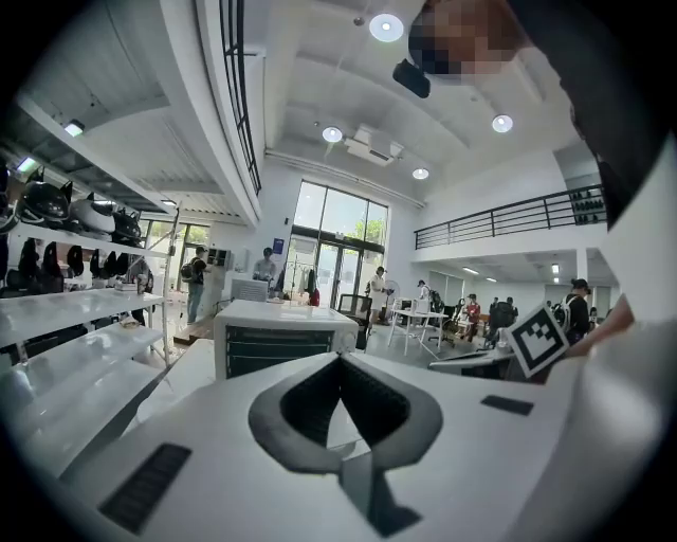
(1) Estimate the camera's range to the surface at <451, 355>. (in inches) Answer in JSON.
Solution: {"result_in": 106.2}
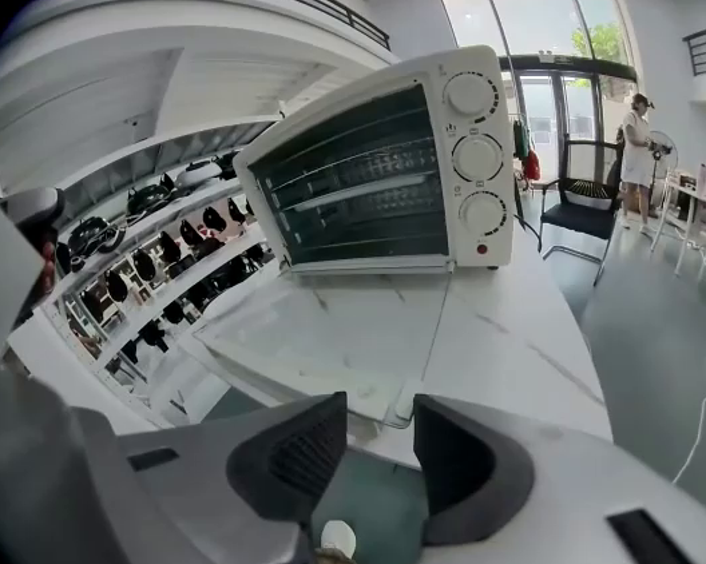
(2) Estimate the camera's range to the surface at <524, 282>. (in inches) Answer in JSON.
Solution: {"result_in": 8.1}
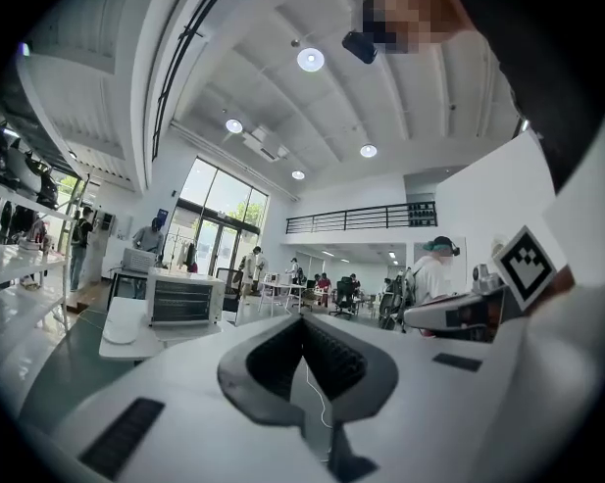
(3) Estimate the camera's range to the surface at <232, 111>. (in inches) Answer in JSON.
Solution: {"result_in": 147.0}
